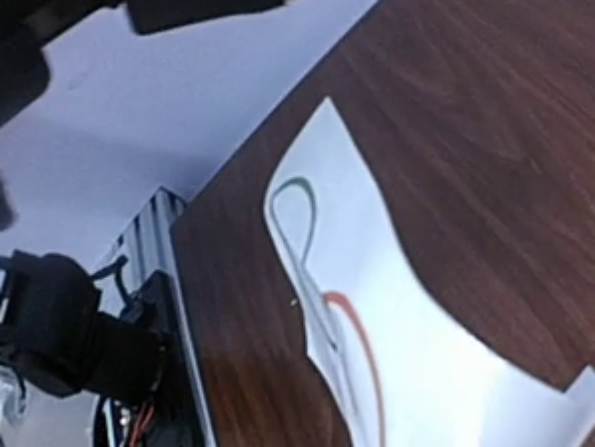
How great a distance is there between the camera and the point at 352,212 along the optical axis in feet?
0.34

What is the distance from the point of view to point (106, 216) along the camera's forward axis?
0.69m

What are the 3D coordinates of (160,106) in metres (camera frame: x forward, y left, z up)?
(0.619, 0.128, 0.108)

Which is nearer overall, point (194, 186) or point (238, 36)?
point (238, 36)

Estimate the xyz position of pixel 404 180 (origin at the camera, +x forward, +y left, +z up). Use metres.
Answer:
(0.426, -0.067, 0.027)

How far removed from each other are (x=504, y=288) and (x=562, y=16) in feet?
0.60

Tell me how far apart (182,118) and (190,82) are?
0.04 m

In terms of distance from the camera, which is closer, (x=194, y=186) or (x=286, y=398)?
(x=286, y=398)

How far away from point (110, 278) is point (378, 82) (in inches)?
14.00

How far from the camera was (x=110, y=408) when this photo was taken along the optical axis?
1.858 feet

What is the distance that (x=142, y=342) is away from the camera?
1.662 ft

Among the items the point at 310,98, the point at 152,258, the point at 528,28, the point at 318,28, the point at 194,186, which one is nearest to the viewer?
the point at 528,28

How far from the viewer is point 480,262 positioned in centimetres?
35.1

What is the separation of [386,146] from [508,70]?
98 mm

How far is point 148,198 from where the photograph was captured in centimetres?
68.6

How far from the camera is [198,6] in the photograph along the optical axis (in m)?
0.16

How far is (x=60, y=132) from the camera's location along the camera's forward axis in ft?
2.03

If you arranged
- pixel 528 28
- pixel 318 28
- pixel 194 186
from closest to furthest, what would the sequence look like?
1. pixel 528 28
2. pixel 318 28
3. pixel 194 186

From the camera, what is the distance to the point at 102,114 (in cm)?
61.5

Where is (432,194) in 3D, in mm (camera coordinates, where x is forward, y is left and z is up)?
(401, -81, 18)

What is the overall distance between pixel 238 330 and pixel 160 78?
0.25 m

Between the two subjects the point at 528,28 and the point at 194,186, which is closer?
the point at 528,28

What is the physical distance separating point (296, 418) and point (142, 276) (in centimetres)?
28.3
